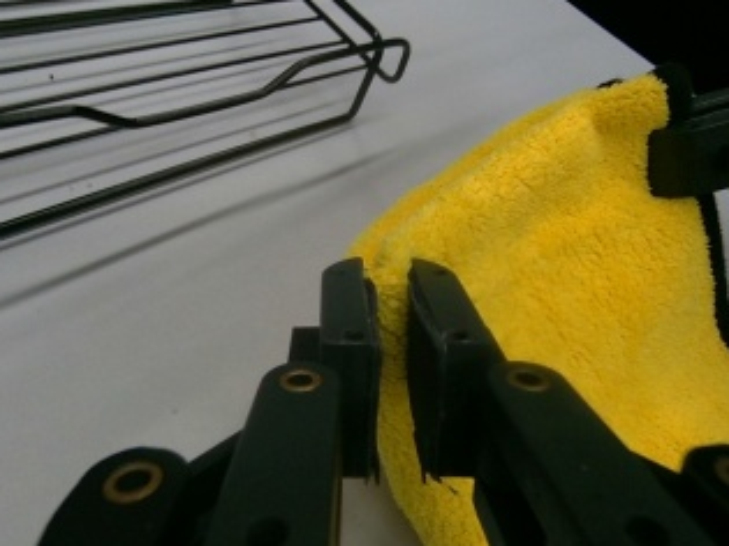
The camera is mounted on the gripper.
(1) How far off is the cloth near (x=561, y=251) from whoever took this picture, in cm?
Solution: approx. 15.3 centimetres
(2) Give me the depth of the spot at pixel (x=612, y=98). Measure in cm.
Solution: approx. 15.1 centimetres
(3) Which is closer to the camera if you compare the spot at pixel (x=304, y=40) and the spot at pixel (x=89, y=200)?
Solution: the spot at pixel (x=89, y=200)
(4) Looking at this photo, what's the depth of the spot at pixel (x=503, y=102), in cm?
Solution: approx. 30.9 centimetres
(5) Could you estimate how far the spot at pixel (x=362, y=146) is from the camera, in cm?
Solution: approx. 24.2 centimetres
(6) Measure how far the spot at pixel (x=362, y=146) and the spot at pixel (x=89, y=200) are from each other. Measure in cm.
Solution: approx. 12.4 centimetres
